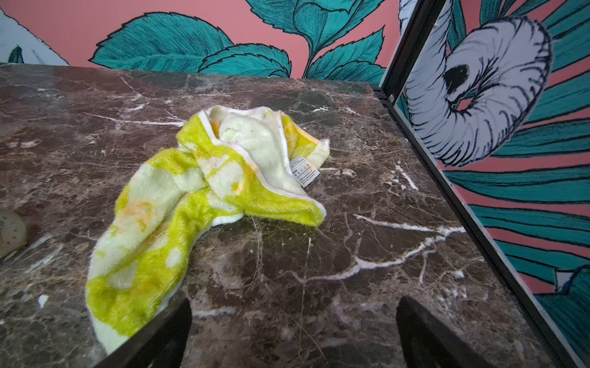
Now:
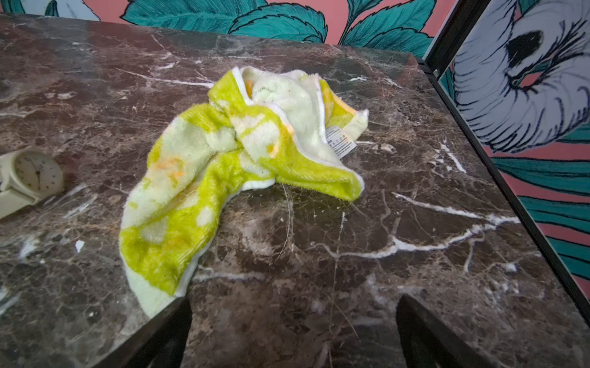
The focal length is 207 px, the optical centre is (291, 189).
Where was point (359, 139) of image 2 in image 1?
[322, 166]
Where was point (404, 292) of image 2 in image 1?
[366, 309]
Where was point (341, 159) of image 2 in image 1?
[306, 187]
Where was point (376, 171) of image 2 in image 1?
[338, 195]
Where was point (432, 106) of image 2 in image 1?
[387, 131]
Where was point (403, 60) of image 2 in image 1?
[360, 90]
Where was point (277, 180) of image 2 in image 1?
[245, 214]
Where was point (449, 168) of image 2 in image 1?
[403, 187]
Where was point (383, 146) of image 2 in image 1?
[344, 171]
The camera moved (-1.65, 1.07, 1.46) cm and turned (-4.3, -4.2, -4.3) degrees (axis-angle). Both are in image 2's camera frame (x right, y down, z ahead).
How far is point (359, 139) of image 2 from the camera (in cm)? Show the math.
In image 1: (322, 166)
Lens distortion: small
Without the rotation = (322, 166) rotated by (4.3, 4.2, 4.3) degrees = (340, 153)
Parallax in x = 340 - 359 = -19 px
Pixels from centre = 340 - 291 = 49 px
Depth = (focal length * move right - pixels from centre * move ahead) / parallax = (207 * (-1.65) - 49 * 1.46) / (-19) = (-341.55 - 71.54) / (-19) = -413.09 / (-19) = 21.7 cm
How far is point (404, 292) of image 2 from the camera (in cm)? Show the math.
In image 1: (366, 309)
Lens distortion: small, but non-square pixels can throw off triangulation
Estimated depth ≈ 14.6 cm
